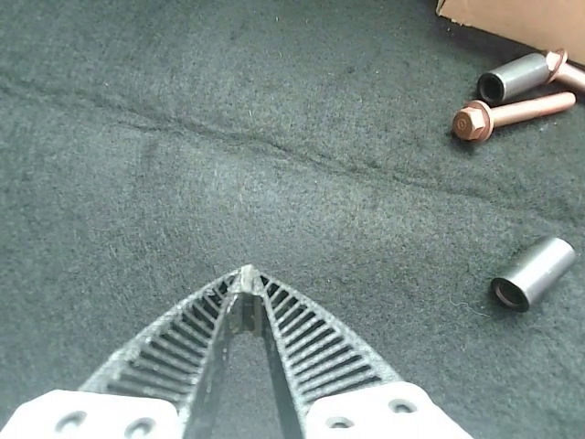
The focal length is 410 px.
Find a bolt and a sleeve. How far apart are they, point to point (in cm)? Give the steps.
Bolt: at (503, 115), depth ≈ 20.3 cm
Sleeve: at (532, 275), depth ≈ 16.6 cm
Offset in the image plane ≈ 7.4 cm
Depth offset = 20.3 - 16.6 = 3.7 cm
Total distance = √(offset in the image plane² + depth offset²) = √(7.4² + 3.7²) = 8.3 cm
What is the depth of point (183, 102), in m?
0.198
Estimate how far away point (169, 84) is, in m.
0.201
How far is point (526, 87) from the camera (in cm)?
21.4
